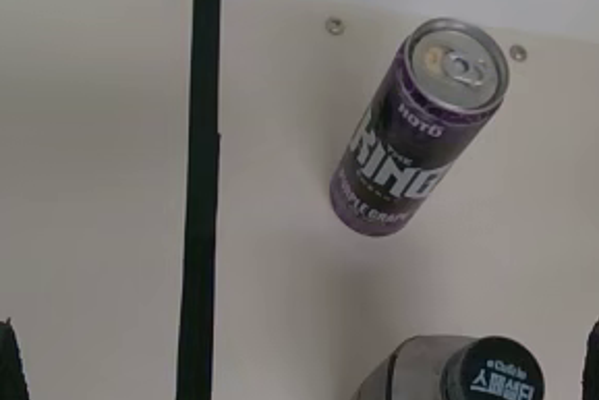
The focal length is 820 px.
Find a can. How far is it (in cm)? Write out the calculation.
Location: (442, 86)
Edge pixels: (374, 95), (455, 160)
Apparent size = sqrt((455 - 374)^2 + (160 - 95)^2) = 104 px
Real size: about 5.4 cm
Depth = focal length * real size / apparent size = 820 * 5.4 / 104 = 42.6 cm
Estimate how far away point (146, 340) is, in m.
0.463
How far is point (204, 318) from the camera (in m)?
0.477
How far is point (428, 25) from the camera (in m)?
0.401
